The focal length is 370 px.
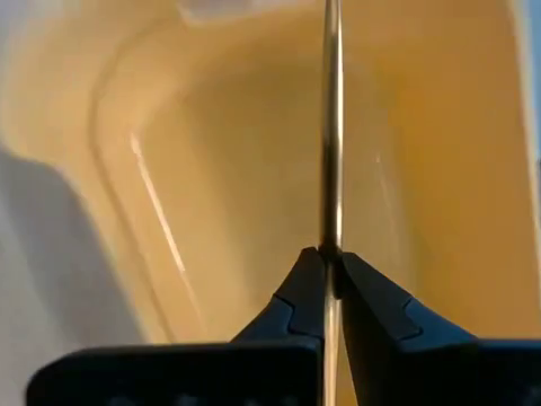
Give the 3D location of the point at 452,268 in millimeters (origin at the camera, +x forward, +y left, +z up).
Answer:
(173, -90, -33)

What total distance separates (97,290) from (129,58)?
3.93 inches

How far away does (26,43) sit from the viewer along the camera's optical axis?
0.144 meters

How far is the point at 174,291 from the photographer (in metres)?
0.174

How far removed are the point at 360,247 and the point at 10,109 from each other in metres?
0.162

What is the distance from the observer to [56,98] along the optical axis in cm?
15.0

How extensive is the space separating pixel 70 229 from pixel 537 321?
19.7 cm

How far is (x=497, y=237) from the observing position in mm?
149

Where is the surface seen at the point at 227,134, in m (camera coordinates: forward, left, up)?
(0.166, 0.019, 0.031)

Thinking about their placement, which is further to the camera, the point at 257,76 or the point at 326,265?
the point at 257,76

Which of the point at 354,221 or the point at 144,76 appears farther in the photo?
the point at 354,221

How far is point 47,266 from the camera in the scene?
0.161m

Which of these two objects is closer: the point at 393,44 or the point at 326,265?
the point at 326,265

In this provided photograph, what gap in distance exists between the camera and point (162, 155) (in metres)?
0.162

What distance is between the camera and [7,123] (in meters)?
0.148

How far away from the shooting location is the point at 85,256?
163 mm
